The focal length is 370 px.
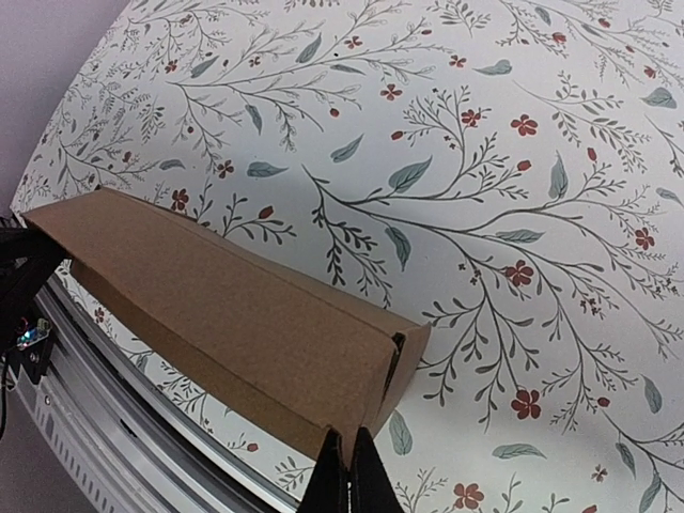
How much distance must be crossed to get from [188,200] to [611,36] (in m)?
0.360

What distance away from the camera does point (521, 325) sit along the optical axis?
0.183m

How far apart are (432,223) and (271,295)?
0.392ft

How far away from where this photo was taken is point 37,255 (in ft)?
0.444

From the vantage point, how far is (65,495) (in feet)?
0.802

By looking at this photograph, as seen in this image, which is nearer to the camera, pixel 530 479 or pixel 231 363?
pixel 231 363

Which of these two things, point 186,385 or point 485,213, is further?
point 186,385

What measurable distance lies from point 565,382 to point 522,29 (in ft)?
0.811

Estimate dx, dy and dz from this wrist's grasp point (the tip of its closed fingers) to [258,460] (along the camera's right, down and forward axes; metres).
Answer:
(-0.056, 0.080, 0.112)

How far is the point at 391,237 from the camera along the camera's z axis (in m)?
0.213

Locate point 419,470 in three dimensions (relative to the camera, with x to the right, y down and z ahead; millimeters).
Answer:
(43, 123, 180)

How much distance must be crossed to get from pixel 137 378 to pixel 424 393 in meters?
0.216

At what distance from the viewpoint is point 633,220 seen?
0.569ft

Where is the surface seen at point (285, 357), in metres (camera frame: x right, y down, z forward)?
(-0.016, 0.029, 0.100)

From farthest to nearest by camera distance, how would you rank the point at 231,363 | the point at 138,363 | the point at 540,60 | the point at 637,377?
the point at 138,363 → the point at 540,60 → the point at 637,377 → the point at 231,363

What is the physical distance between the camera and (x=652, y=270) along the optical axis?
16.4cm

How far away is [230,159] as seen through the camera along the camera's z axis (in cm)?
25.9

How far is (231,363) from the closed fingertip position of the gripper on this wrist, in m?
0.039

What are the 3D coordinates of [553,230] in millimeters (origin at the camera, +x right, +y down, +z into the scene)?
(122, -14, 188)

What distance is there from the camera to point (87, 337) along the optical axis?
0.887 ft

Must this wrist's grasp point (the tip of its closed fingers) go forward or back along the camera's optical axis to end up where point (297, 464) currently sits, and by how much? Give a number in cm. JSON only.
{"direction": "back", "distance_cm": 2.1}

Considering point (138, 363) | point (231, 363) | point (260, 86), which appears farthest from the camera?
point (260, 86)

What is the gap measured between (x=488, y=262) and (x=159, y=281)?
0.166 m

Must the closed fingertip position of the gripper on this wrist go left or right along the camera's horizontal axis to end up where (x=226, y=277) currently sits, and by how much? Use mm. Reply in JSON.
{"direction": "left", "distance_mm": 44}

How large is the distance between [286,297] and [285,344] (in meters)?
0.021

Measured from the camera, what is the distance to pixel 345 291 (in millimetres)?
214

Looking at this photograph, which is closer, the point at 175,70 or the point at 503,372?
the point at 503,372
